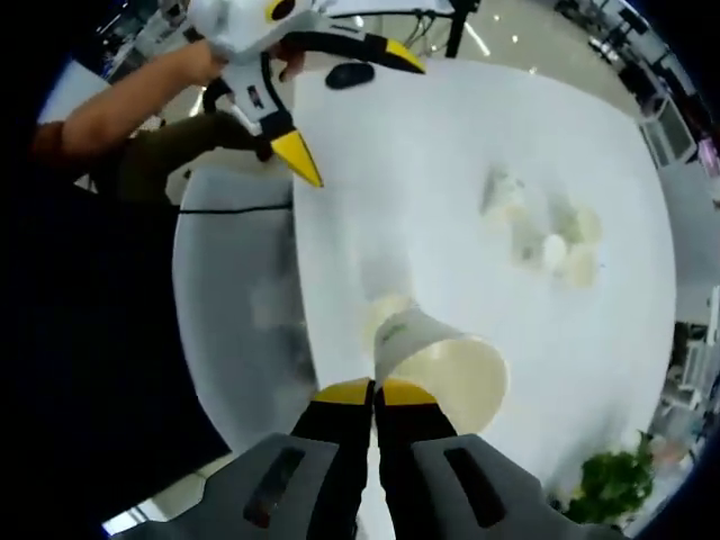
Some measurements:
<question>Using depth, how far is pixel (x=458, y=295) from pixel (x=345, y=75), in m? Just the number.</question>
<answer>0.45</answer>
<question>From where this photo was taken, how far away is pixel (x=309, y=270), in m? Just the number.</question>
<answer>0.36</answer>
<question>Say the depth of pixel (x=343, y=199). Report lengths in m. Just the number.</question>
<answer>0.36</answer>
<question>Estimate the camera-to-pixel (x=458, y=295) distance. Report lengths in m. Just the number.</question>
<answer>0.34</answer>
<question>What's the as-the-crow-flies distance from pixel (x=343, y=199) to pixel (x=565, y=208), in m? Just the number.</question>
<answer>0.41</answer>
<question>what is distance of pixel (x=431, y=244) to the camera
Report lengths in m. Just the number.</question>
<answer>0.35</answer>
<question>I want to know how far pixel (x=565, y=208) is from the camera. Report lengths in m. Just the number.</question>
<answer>0.33</answer>
